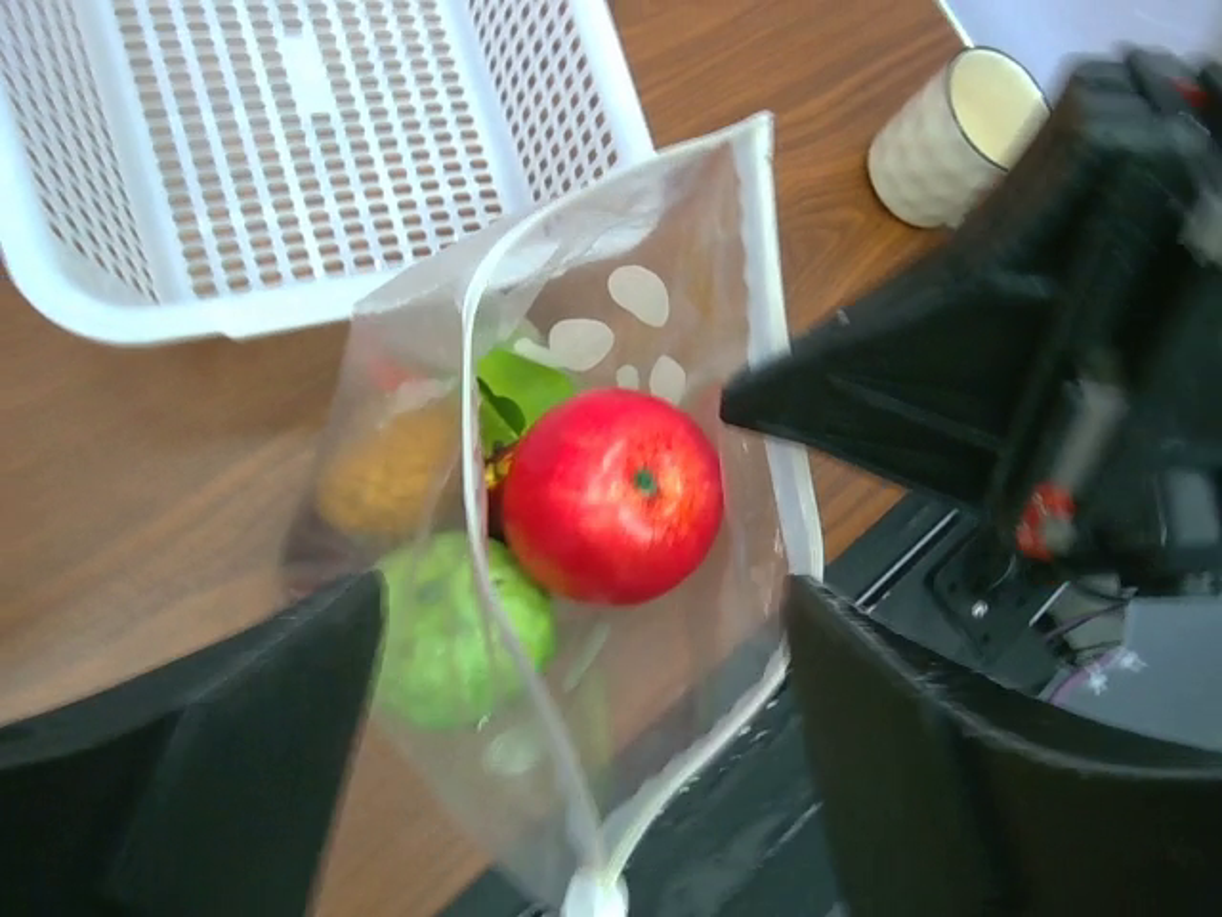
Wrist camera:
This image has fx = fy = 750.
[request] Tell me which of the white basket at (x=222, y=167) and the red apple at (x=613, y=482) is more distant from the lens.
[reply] The white basket.
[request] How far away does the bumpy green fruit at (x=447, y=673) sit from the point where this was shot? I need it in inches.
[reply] 9.8 inches.
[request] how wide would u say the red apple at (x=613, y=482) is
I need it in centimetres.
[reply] 7.4 centimetres.
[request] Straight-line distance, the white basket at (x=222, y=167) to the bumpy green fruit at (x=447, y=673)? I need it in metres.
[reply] 0.303 metres.
